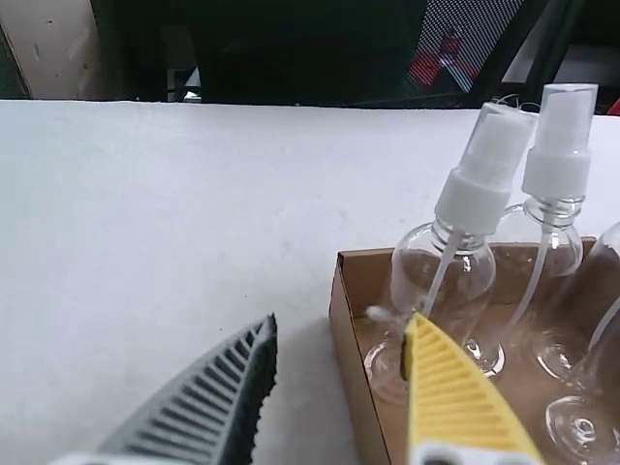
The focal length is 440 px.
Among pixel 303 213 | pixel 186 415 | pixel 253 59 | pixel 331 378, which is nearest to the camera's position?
pixel 186 415

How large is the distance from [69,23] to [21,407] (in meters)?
1.092

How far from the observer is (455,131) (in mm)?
436

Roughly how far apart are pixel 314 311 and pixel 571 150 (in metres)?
0.166

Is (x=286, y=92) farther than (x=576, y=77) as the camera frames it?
No

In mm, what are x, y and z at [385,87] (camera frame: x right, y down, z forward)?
(107, -210, 632)

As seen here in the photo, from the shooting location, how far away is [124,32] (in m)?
1.344

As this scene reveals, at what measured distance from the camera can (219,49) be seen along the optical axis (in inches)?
23.10

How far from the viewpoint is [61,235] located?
0.998 ft

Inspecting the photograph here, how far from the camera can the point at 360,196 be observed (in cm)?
35.3

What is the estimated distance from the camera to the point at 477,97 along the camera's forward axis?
0.642 meters

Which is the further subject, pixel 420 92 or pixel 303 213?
pixel 420 92

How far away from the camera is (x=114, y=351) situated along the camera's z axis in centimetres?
24.5

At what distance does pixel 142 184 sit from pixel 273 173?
0.105 m

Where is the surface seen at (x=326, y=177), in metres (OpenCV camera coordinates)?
(0.014, -0.047, 0.370)

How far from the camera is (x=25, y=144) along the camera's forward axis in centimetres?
37.8

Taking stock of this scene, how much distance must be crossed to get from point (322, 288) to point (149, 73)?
144.5 centimetres

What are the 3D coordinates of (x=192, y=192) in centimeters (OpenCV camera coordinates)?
(-9.4, -3.2, 34.7)

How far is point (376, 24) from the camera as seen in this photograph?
559mm

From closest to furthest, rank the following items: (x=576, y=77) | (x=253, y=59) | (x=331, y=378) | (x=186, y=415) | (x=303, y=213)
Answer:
(x=186, y=415) → (x=331, y=378) → (x=303, y=213) → (x=253, y=59) → (x=576, y=77)

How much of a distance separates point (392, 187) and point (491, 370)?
0.171 m

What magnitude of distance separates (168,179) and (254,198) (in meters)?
0.074

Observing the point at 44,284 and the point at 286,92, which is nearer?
the point at 44,284
